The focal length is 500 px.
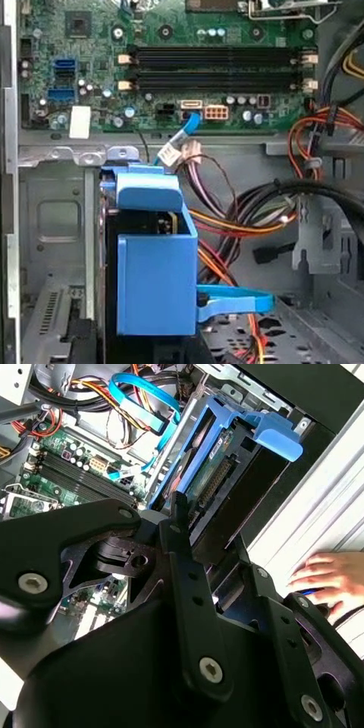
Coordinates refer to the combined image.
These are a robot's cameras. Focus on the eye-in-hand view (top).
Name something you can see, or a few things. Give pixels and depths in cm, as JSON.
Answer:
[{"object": "disk", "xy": [154, 270], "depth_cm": 12.2}]

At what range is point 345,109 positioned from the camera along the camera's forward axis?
1.443 feet

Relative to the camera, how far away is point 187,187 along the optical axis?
411mm

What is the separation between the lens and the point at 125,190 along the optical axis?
122 millimetres

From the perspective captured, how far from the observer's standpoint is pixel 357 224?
1.130ft

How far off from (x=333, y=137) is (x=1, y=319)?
0.283 m

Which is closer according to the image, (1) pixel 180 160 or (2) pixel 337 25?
(1) pixel 180 160

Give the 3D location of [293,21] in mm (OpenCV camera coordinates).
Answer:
(90, -131, 412)

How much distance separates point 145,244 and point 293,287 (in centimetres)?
35.7

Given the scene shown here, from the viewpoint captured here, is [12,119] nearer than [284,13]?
Yes

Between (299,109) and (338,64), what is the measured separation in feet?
0.151

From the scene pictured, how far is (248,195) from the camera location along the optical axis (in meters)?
0.394

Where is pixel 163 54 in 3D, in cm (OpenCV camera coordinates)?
(-1.5, -10.3, 39.8)

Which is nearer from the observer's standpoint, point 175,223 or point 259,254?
point 175,223

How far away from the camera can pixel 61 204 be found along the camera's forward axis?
413 millimetres

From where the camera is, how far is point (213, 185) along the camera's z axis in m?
0.427

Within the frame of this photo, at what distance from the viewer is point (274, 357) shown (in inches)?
13.48

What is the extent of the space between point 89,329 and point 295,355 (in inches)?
9.37
